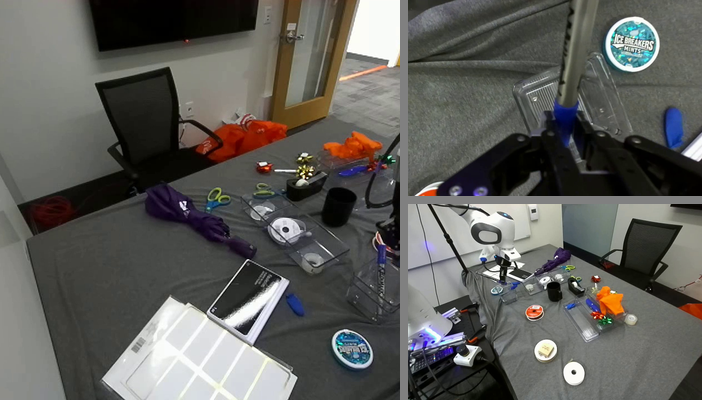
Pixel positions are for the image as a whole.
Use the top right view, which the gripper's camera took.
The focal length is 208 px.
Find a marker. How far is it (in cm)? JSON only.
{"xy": [577, 53], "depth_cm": 12.7}
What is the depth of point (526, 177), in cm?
12.4
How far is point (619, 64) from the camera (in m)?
0.297
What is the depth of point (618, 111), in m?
0.312
